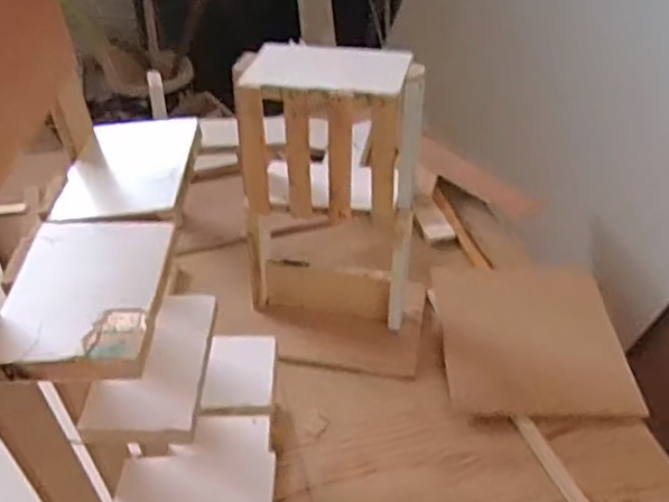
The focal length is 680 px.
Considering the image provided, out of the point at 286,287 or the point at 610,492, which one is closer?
the point at 610,492

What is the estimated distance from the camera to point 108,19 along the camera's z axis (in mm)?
2324

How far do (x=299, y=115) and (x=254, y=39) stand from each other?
195.9cm

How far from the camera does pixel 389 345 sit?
971 millimetres

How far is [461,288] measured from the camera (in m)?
1.020

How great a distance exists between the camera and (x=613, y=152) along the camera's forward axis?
66.68 inches

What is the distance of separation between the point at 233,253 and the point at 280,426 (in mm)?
326

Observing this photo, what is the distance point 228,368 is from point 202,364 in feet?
0.518

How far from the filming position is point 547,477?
0.790 m

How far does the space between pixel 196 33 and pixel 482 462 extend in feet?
6.878

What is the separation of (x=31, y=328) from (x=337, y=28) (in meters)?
2.441

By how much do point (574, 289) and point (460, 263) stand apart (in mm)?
172

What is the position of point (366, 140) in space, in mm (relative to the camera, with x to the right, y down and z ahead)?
(36, -123, 757)

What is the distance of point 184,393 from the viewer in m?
0.568

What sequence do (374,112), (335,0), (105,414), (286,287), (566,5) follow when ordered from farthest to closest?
(335,0)
(566,5)
(286,287)
(374,112)
(105,414)

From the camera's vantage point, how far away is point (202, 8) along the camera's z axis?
2457 millimetres

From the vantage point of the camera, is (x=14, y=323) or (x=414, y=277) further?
(x=414, y=277)

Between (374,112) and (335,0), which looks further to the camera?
(335,0)

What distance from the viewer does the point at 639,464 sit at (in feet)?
2.623

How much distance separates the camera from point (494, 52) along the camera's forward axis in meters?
1.992

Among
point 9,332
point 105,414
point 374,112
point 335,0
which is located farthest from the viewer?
point 335,0

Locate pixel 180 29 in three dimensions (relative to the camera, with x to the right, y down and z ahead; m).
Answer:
(-0.556, -0.801, 2.457)

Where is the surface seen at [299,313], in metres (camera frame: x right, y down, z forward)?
(-0.051, 0.091, 0.993)
